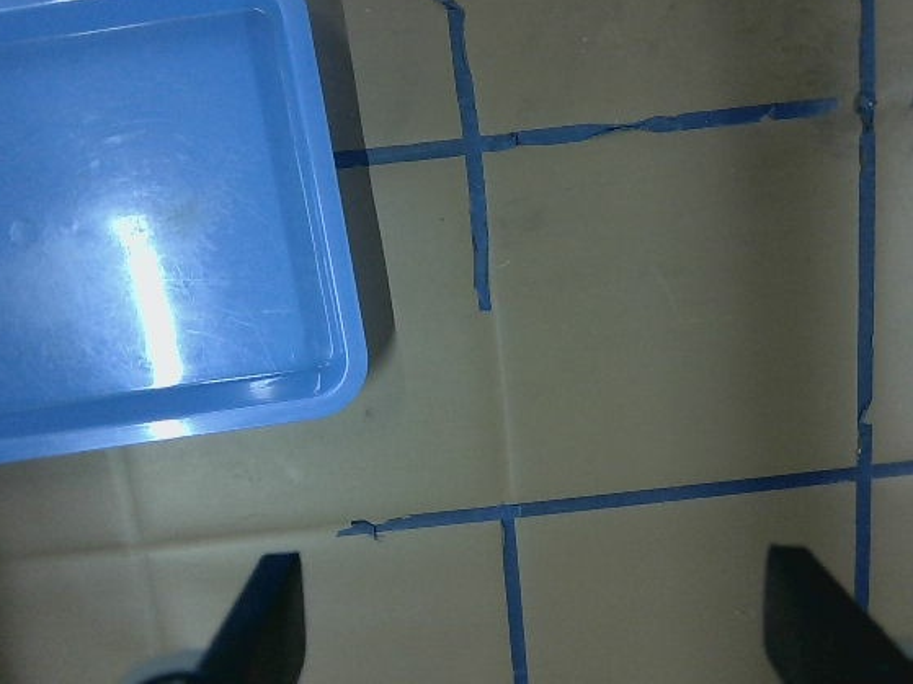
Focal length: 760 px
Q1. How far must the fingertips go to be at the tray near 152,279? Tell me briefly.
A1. I estimate 37.8cm.

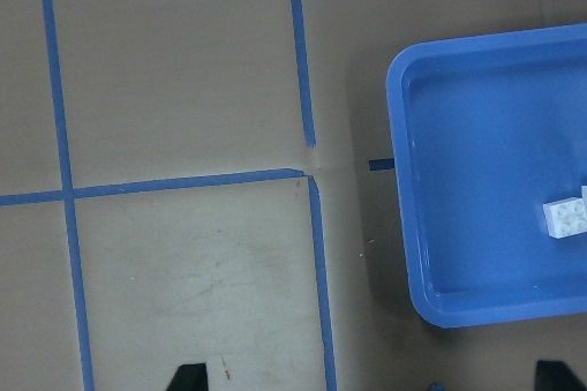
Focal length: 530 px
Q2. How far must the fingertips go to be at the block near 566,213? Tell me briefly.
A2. I estimate 40.5cm.

